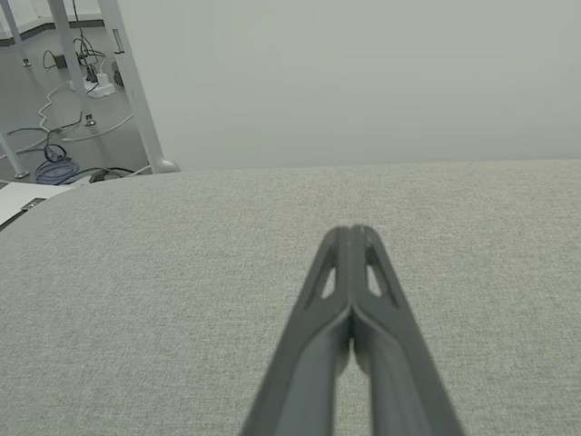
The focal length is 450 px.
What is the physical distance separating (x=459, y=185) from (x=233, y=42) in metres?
0.396

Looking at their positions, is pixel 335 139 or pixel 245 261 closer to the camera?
pixel 245 261

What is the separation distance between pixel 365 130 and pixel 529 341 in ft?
1.569

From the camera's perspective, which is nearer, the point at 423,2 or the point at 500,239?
the point at 500,239

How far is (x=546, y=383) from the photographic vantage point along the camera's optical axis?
22.8 cm

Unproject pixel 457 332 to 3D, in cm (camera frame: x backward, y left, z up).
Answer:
(-26.2, -10.2, -7.0)

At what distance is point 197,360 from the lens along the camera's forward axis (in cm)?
27.6

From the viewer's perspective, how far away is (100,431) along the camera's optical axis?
0.817 feet

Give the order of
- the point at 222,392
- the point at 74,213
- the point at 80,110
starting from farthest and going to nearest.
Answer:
the point at 80,110 > the point at 74,213 > the point at 222,392

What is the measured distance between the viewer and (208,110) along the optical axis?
706 mm

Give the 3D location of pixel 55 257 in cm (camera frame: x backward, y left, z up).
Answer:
(-39.0, 19.7, -3.3)

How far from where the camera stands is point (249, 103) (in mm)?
685

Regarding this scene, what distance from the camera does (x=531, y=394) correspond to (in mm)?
226

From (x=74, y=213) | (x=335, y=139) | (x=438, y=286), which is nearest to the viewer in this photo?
(x=438, y=286)

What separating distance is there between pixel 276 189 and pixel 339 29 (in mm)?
289

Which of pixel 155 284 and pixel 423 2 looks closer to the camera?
pixel 155 284

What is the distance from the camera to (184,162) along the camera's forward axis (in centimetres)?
77.6

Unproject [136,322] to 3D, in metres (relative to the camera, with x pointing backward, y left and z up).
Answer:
(-0.308, 0.103, -0.071)

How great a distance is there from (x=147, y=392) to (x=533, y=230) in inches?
11.61

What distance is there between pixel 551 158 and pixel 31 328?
2.281 ft

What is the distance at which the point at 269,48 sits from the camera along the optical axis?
2.056ft

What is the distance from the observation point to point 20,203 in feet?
2.818

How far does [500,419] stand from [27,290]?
13.62 inches
